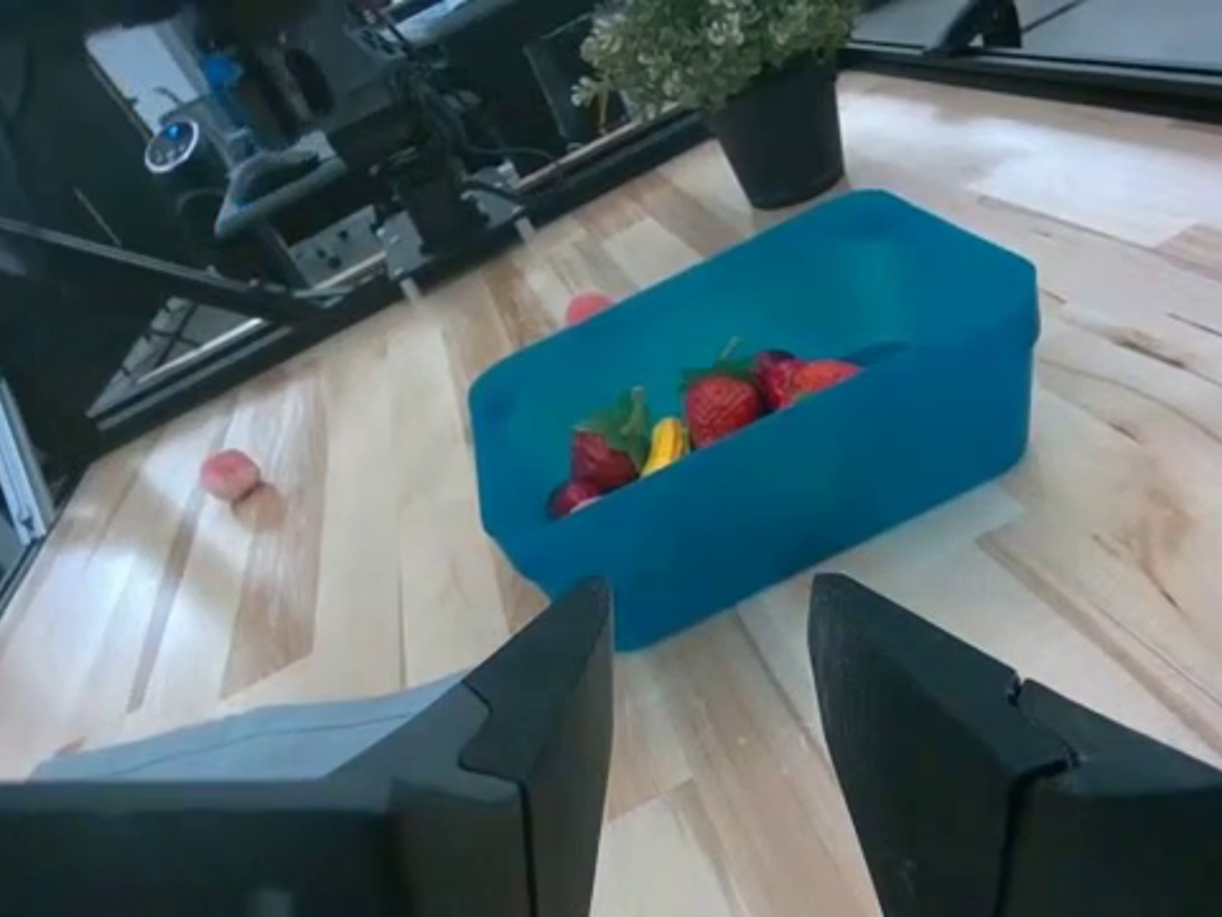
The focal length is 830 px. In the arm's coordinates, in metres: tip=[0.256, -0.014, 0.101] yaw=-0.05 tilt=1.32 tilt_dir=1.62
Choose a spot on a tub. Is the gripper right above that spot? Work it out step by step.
Tub: at (772, 523)
Going straight down, the gripper lands: below the image
Gap right in the image ≈ 0.000 m
Gap up in the image ≈ 0.126 m
Image right, in the arm's axes = (cos(yaw), sin(yaw)) = (cos(-0.05), sin(-0.05)) = (0.999, -0.050)
Image up, in the arm's axes = (-sin(yaw), cos(yaw)) = (0.050, 0.999)
Move = gap right · image right + gap up · image up = 0.000 · (0.999, -0.050) + 0.126 · (0.050, 0.999) = (0.006, 0.126) m
New position = tip + move = (0.256, -0.014) + (0.006, 0.126) = (0.262, 0.112) m
Length of the move = √(0.006² + 0.126²) = 0.126 m
Lined up (within 0.02 m)? 0.126 ≥ 0.02, so no
